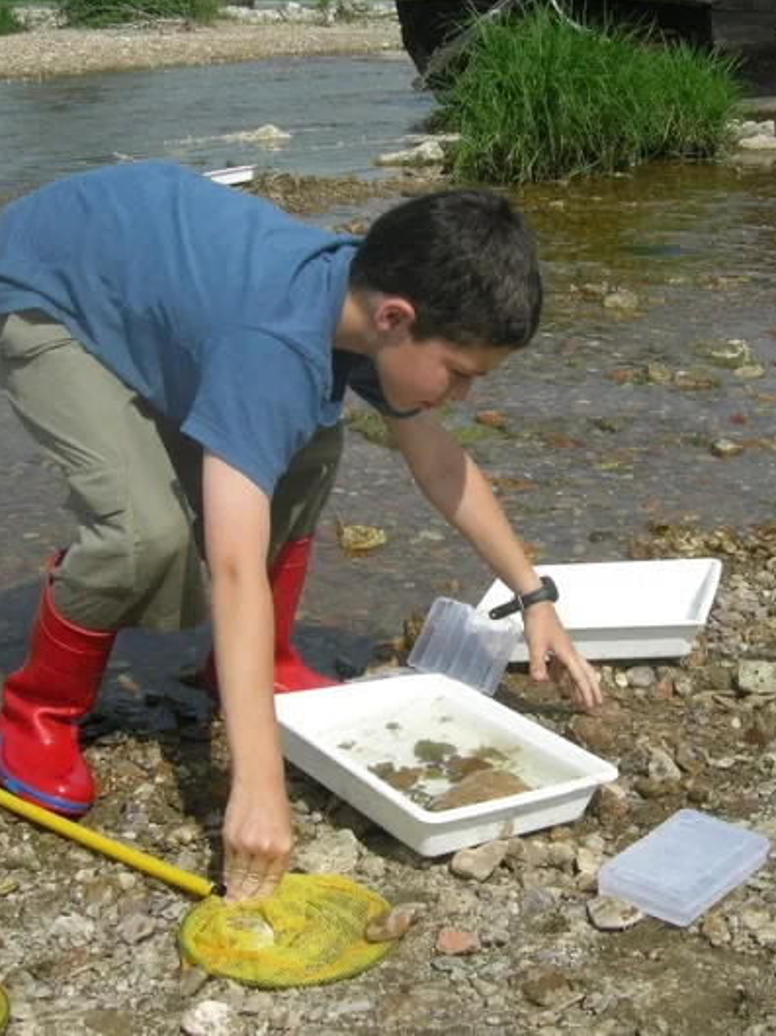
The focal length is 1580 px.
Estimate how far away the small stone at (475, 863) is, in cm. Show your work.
Edge pixels: (448, 868), (508, 850)
True size ≈ 11.1 cm
Size in pixels = √((508 − 448)² + (868 − 850)²) = 63 px
Distance from the camera = focal length × true size / size in pixels = 1580 × 11.1 / 63 = 278.4 cm
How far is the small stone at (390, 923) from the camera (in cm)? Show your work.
Edge pixels: (368, 940), (423, 905)
True size ≈ 10.9 cm
Size in pixels = √((423 − 368)² + (940 − 905)²) = 65 px
Distance from the camera = focal length × true size / size in pixels = 1580 × 10.9 / 65 = 265.0 cm
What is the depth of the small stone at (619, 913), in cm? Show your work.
Edge pixels: (586, 906), (644, 916)
True size ≈ 9.8 cm
Size in pixels = √((644 − 586)² + (916 − 906)²) = 59 px
Distance from the camera = focal length × true size / size in pixels = 1580 × 9.8 / 59 = 262.4 cm
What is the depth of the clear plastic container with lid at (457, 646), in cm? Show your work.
Edge pixels: (420, 630), (510, 659)
True size ≈ 21.9 cm
Size in pixels = √((510 − 420)² + (659 − 630)²) = 95 px
Distance from the camera = focal length × true size / size in pixels = 1580 × 21.9 / 95 = 364.2 cm
